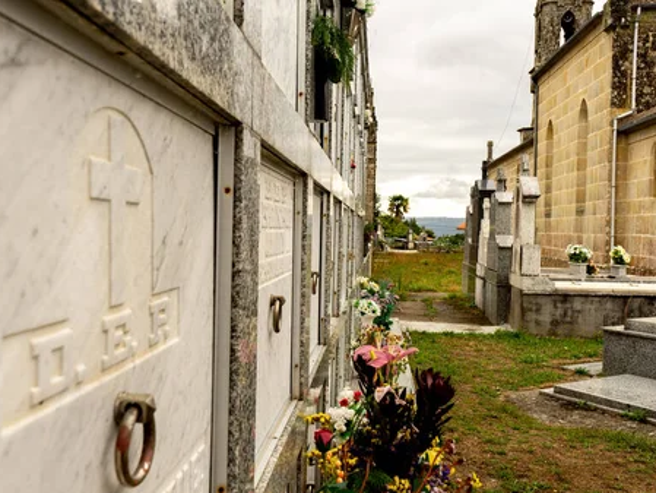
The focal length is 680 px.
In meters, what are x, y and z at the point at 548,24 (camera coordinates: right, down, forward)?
(8.51, -8.58, 26.64)

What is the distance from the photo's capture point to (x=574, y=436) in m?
6.54

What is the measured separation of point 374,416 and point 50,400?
295cm

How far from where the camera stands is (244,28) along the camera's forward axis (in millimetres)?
1992

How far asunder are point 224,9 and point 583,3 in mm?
27338

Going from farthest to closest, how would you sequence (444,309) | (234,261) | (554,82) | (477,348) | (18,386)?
(554,82) > (444,309) > (477,348) > (234,261) > (18,386)

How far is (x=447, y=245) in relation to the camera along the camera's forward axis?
56.5 m

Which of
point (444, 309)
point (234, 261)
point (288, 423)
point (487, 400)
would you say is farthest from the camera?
point (444, 309)

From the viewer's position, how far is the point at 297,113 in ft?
11.0

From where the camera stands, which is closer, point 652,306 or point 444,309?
point 652,306

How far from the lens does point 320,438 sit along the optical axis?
138 inches

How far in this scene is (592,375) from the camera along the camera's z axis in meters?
9.19

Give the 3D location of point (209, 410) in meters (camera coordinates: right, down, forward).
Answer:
(-0.34, 0.46, 1.91)

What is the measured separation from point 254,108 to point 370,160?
72.4ft

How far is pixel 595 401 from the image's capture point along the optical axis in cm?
756

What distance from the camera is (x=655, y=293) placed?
11945 millimetres

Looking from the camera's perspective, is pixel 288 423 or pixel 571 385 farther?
pixel 571 385

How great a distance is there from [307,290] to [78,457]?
9.56 ft

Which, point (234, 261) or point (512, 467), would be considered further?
point (512, 467)

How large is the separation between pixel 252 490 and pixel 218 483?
228 mm

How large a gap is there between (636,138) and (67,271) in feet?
58.2

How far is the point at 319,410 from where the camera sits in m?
4.60

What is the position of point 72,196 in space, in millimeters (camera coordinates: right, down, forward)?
(-388, -75, 1018)
